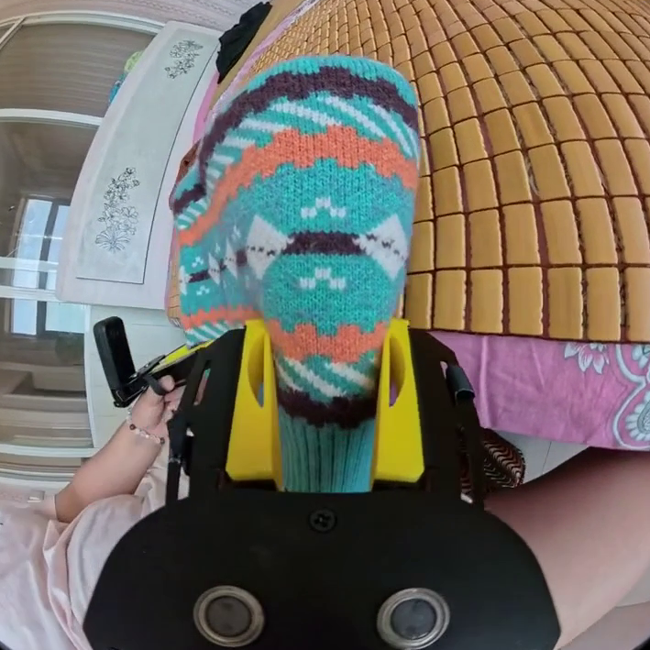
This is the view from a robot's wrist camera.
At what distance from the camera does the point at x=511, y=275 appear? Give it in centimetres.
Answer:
12.9 cm or so.
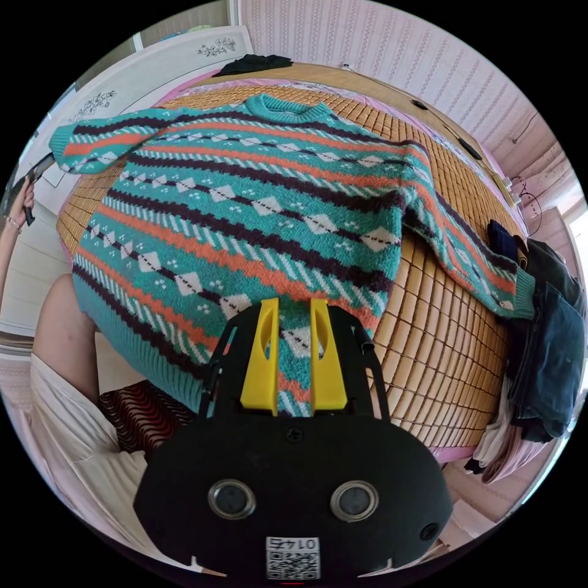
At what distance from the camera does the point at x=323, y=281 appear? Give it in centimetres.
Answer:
18.4 cm or so.
